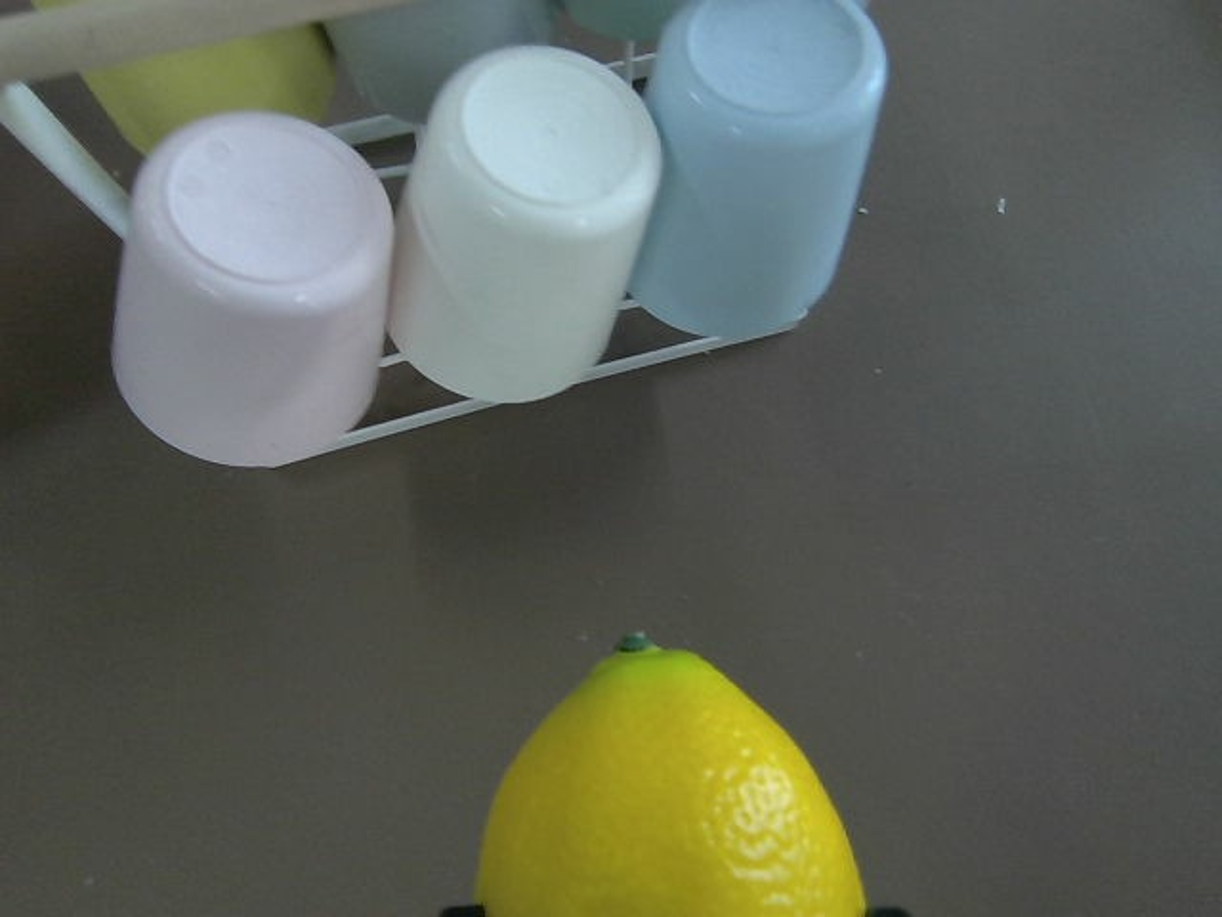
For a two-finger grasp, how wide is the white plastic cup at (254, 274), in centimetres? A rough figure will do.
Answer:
6 cm
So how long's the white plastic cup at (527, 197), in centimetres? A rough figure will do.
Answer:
10 cm
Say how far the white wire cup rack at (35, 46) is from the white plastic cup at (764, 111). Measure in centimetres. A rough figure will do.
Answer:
17 cm
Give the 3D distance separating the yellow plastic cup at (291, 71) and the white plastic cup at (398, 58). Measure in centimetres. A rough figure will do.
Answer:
3 cm
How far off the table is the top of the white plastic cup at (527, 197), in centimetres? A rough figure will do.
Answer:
17 cm
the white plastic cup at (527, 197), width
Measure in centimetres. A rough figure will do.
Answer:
6 cm
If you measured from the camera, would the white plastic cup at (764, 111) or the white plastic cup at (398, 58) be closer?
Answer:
the white plastic cup at (764, 111)
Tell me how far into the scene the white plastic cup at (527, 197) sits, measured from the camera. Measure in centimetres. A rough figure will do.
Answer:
21 cm
